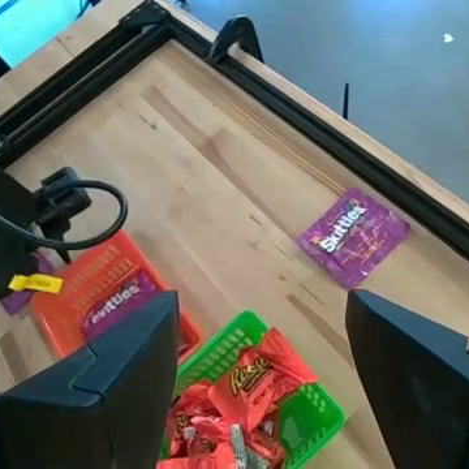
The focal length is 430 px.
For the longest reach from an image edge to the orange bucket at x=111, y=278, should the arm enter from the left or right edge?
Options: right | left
right
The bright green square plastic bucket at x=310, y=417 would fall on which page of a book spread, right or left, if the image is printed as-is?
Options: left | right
right
